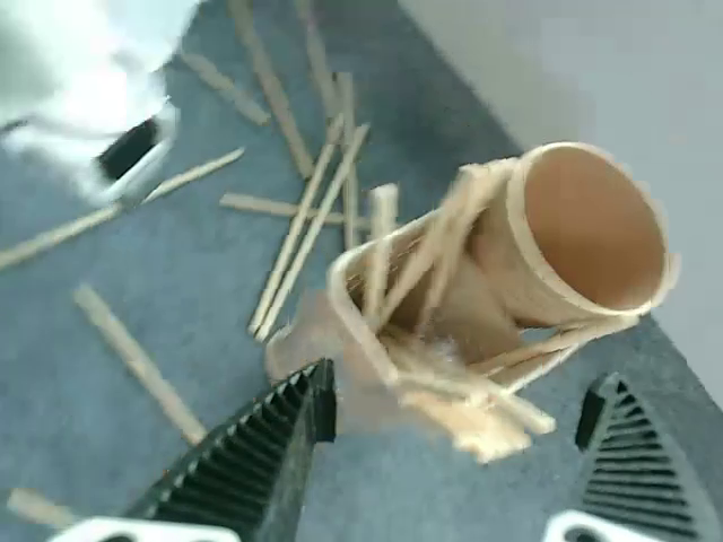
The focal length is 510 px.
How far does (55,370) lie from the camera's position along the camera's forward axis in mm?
275

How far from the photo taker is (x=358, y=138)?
404 millimetres

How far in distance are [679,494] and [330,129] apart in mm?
359

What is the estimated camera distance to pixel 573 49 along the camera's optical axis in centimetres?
37.5

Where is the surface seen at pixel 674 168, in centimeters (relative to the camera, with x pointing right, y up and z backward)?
(21.7, 7.4, -36.9)

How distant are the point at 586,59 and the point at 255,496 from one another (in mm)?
387

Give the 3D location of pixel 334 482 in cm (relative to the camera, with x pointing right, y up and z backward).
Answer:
(-2.4, -12.7, -30.7)

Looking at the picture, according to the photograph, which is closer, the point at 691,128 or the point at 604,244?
the point at 604,244

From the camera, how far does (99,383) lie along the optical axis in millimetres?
280

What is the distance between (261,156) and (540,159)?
0.220 m

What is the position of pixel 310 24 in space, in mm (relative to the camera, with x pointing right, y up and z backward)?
(-54, 207, -429)

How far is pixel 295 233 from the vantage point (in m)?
0.350

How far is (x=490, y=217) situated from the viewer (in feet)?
0.670

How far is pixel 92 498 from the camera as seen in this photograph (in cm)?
26.2

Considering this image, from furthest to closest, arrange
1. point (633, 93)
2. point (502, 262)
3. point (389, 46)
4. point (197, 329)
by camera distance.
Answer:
point (389, 46) > point (633, 93) > point (197, 329) > point (502, 262)

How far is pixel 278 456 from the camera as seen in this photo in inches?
3.71

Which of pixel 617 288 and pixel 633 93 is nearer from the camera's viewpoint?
pixel 617 288

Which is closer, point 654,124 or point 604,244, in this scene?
point 604,244

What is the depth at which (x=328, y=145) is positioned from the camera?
15.40 inches

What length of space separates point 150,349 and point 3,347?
7.2 cm

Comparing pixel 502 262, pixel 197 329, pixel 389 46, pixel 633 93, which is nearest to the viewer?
pixel 502 262

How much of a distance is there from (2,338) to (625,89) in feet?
1.381

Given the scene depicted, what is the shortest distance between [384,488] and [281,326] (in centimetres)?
11.9
